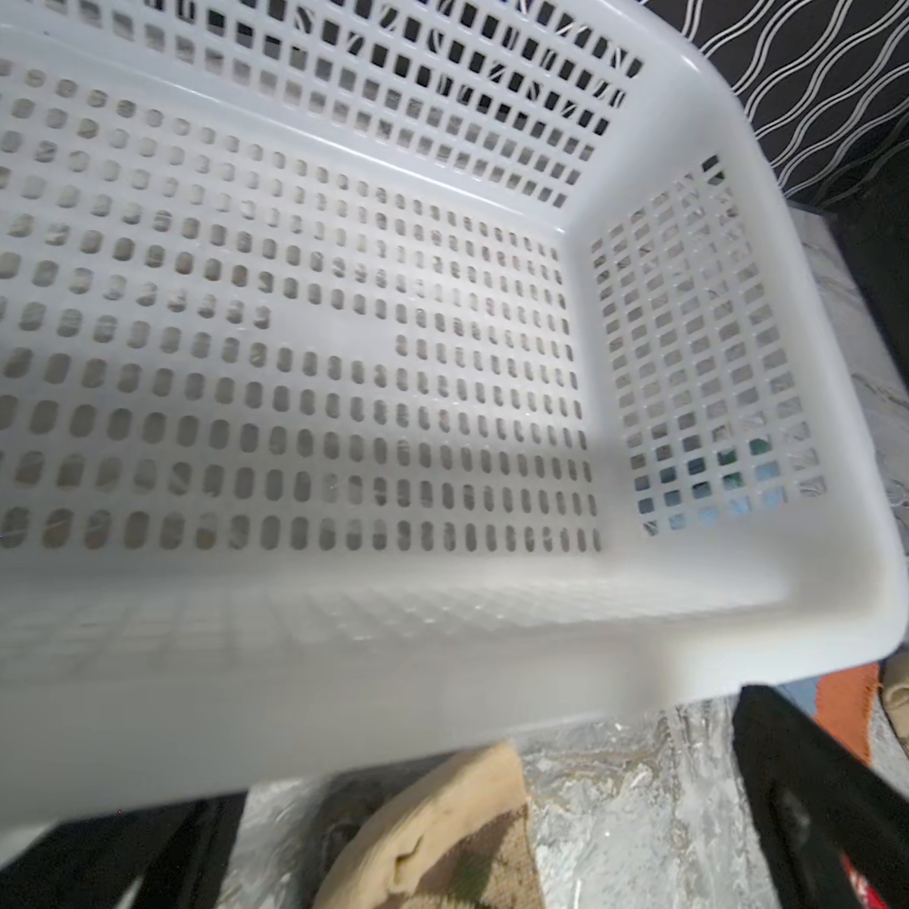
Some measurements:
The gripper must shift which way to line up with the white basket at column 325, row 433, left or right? Left!
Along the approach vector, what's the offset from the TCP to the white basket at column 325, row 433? About 11.0 centimeters.
